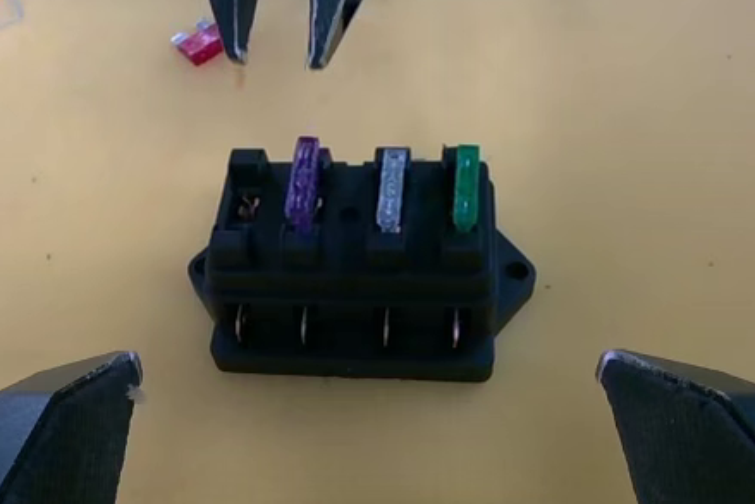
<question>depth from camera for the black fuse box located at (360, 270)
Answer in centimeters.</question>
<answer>The depth is 13.6 cm.</answer>
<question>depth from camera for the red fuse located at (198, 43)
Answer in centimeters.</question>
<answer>The depth is 21.2 cm.</answer>
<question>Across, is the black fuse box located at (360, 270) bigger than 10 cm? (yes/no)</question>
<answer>No</answer>
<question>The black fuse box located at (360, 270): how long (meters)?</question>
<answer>It measures roughly 0.077 m.</answer>
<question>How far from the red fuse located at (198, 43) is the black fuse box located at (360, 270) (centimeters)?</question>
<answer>It's about 11.7 cm.</answer>
